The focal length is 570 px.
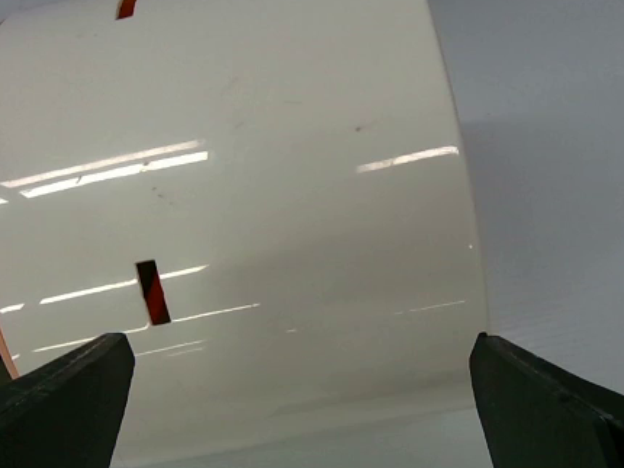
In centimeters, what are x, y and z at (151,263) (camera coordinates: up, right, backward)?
(-0.9, -5.1, -17.9)

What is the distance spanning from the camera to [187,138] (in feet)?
0.607

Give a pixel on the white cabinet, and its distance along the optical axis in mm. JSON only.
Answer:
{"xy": [244, 138], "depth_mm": 182}

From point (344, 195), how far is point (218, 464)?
293mm

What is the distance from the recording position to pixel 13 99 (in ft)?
0.652

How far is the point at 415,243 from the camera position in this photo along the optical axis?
17.2 centimetres

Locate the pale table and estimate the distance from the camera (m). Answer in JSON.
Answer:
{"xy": [592, 80], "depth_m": 0.430}

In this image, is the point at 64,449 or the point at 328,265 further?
the point at 328,265

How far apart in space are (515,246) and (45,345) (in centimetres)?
32.2

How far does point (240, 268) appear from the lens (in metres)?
0.177

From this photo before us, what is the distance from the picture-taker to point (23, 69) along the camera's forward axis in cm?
20.5

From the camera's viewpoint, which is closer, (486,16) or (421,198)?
(421,198)

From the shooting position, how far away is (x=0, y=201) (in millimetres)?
187

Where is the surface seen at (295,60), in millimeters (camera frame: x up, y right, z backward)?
(56, -5, -189)

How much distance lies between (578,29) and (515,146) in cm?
10.5

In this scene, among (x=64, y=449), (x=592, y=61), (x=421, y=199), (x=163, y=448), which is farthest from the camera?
(x=592, y=61)

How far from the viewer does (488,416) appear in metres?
0.134

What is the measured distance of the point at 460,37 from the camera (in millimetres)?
457

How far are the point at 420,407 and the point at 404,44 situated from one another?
4.82 inches
